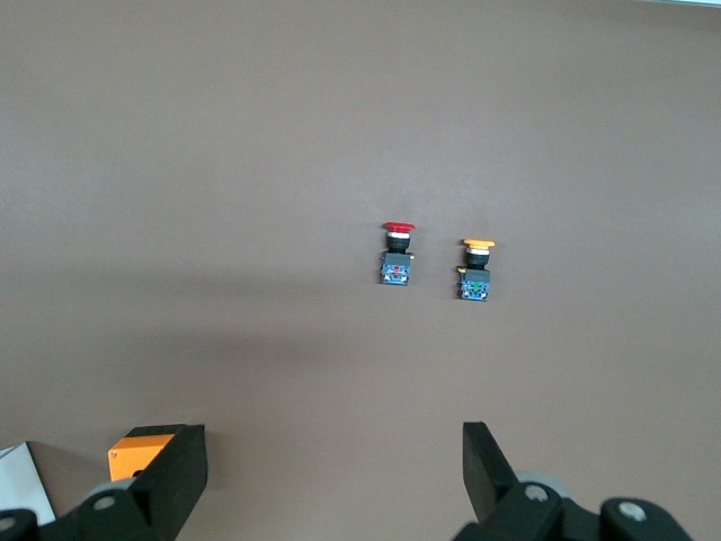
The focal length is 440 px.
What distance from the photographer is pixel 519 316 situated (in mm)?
580

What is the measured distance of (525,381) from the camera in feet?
1.933

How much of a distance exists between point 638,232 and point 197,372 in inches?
24.11

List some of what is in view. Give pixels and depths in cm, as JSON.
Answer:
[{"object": "orange button", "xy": [475, 272], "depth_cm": 54.7}, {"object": "red button", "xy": [394, 254], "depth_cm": 53.9}]

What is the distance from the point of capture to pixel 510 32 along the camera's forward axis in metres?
0.545

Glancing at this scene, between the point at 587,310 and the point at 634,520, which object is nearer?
the point at 634,520

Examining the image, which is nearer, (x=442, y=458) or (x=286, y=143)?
(x=286, y=143)

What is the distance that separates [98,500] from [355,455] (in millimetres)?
529

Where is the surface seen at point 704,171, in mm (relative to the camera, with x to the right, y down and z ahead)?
(450, -132, 569)

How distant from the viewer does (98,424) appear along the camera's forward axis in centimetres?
57.5

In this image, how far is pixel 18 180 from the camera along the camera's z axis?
0.544 m

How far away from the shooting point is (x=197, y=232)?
557mm

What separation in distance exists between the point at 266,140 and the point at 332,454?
424mm

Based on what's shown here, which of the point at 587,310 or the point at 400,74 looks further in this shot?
the point at 587,310

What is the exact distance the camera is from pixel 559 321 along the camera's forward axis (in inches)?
22.94

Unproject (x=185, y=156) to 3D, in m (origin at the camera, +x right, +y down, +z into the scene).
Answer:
(-0.225, -0.147, 0.548)

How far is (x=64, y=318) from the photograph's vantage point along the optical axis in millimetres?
561

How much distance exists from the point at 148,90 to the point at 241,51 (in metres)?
0.127
